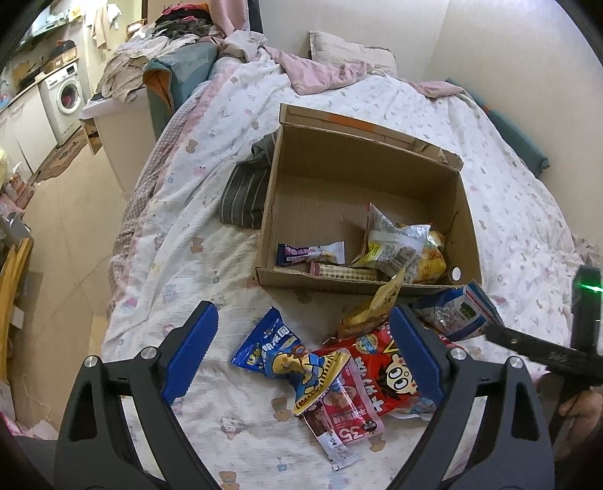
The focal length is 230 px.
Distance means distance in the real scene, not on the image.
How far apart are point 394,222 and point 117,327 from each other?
430 millimetres

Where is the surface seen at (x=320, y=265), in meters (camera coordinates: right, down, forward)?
(0.023, 0.030, 0.301)

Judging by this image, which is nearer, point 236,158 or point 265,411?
point 265,411

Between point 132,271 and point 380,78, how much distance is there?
1.069 metres

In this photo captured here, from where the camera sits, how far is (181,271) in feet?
0.892

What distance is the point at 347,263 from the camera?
0.310 meters

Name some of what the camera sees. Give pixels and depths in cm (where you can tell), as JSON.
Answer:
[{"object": "red packet", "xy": [392, 372], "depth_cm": 19.1}, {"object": "cardboard box", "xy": [274, 210]}, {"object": "bed", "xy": [196, 241], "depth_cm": 29.9}]

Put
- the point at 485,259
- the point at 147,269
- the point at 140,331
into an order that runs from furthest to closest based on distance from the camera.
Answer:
the point at 485,259
the point at 147,269
the point at 140,331

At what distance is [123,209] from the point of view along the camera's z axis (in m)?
0.858

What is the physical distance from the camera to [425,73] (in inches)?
49.67

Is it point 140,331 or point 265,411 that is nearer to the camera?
point 265,411

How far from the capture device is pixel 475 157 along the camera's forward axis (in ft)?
1.985

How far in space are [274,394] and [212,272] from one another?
167 millimetres

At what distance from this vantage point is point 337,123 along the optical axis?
1.350 feet

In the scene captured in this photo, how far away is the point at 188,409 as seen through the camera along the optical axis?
17.4cm

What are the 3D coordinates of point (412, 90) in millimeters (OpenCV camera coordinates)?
(510, -709, 828)

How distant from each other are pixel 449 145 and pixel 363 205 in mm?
523

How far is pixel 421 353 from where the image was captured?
0.070 meters
